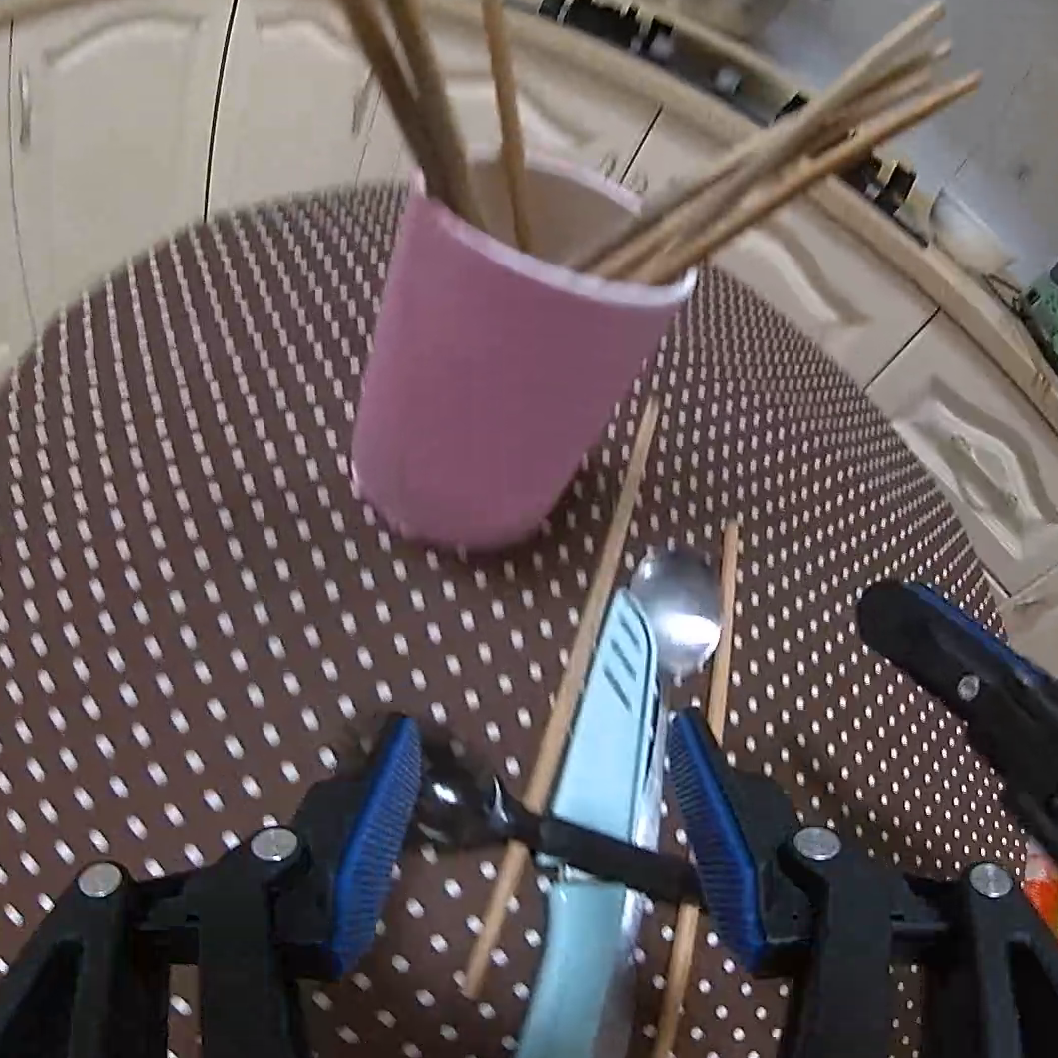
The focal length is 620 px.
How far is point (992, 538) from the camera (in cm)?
68.9
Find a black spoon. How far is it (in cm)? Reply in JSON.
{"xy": [459, 808], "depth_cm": 16.0}
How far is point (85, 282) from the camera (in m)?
0.803
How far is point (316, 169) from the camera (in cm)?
79.5
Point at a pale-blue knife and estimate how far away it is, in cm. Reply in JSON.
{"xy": [608, 741], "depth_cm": 18.4}
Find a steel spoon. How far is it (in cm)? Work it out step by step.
Location: (675, 606)
Endpoints: (659, 551), (707, 662)
Span in pixels = sqrt((707 - 659)^2 + (662 - 551)^2) = 121 px
Actual span ≈ 4.4 cm
Distance = focal length * actual span / span in pixels = 620 * 4.4 / 121 = 22.5 cm
